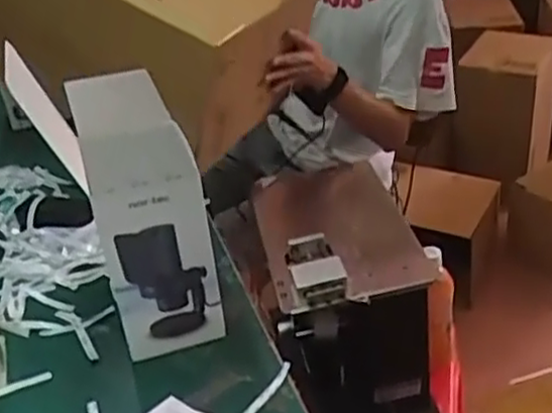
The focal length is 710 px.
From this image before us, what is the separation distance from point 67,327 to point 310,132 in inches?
30.06

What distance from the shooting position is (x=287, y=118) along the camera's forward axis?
1.569 meters

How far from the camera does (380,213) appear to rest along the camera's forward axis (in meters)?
1.281

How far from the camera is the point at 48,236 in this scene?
108.4cm

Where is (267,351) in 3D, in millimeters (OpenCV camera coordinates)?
(-9, 174, 856)

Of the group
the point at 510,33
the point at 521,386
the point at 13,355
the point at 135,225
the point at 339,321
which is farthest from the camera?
the point at 510,33

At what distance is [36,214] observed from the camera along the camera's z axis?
1121mm

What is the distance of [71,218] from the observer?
1.092 metres

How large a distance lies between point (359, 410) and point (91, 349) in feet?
1.365

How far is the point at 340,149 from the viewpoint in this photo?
1505 mm

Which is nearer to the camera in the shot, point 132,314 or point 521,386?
point 132,314

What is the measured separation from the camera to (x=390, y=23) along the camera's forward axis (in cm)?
112.8

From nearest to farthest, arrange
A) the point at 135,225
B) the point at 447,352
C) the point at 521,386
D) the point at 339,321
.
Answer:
the point at 135,225 → the point at 339,321 → the point at 447,352 → the point at 521,386

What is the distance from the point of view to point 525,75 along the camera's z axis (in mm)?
2136

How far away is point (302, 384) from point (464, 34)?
1580 millimetres

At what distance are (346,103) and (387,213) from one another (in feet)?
0.710

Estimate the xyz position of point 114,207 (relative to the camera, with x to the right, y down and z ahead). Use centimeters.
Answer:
(-16.9, 0.1, 75.8)

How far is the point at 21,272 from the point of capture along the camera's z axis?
1.029 metres

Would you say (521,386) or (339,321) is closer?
(339,321)

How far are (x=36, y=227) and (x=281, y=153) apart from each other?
2.035ft

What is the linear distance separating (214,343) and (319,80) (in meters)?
0.545

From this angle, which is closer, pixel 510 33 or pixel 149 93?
pixel 149 93

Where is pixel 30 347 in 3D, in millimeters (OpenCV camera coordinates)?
(-303, 175, 902)
